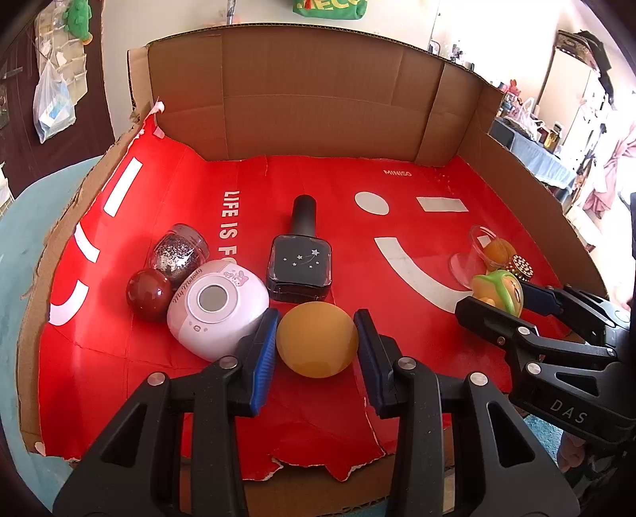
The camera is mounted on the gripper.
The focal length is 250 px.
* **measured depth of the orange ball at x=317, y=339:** 10.3 cm
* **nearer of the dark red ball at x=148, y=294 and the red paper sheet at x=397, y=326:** the dark red ball
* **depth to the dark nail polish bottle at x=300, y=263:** 12.9 cm
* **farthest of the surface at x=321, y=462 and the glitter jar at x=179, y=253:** the glitter jar at x=179, y=253
